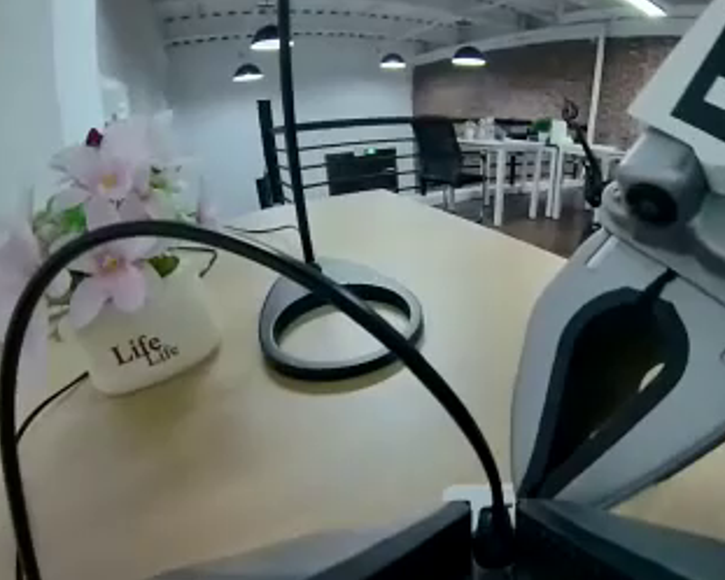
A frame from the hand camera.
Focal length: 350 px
Seen from the camera, of the spot at pixel (714, 299) and the spot at pixel (220, 485) the further one is the spot at pixel (220, 485).
The spot at pixel (229, 380) sits 26.1 cm from the camera.
The distance between the camera and the spot at pixel (590, 464) comes out to 9.7 cm.
From the lens, the spot at pixel (719, 194) is about 8.1 cm away.
